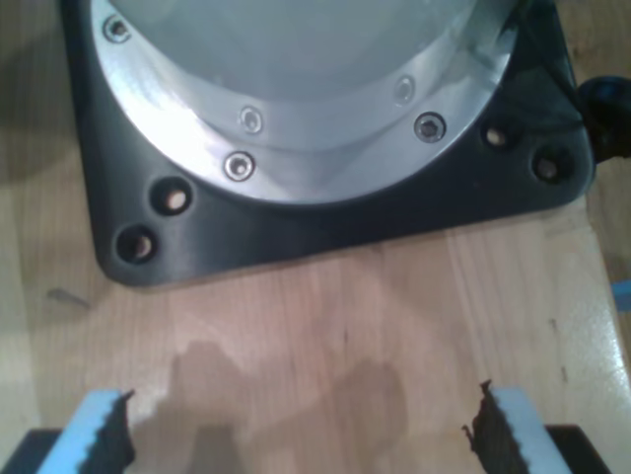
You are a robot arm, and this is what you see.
For my depth test, please say which of the wooden table near (344, 336) and the surface at (333, 141) is the farther object.

wooden table near (344, 336)

If I'm looking through this camera, how far away is the black base plate near (296, 226) (inches)? Roughly is fine. Digits only.

7

For the surface at (299, 103) and the surface at (133, 86), whose distance to the camera is larger?

surface at (133, 86)

Where along the depth axis is the surface at (101, 255), counting from the camera (inches)? Roughly is fine. Digits only.

7

What is the distance between the camera and the surface at (177, 452) (inches)? Roughly is fine. Digits only.

7

Say the depth of the surface at (504, 155). Answer in inches. Roughly is fine. Digits only.

7

Estimate the distance between the camera and the surface at (383, 453). Answer in inches. Roughly is fine. Digits only.

7

Between the surface at (101, 255) and the black base plate near (296, 226), how far is it (inches)? Roughly is fine. Digits only.

2

